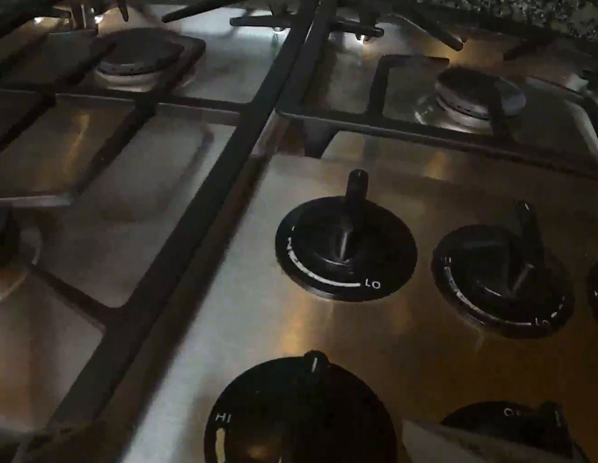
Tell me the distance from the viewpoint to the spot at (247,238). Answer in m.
It's about 0.224 meters away.

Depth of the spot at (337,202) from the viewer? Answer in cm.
23.5 centimeters from the camera.

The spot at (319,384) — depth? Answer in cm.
The spot at (319,384) sits about 16.2 centimeters away.

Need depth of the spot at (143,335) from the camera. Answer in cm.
It's about 15.4 centimeters away.

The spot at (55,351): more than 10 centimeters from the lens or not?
Yes

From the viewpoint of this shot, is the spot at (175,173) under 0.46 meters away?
Yes

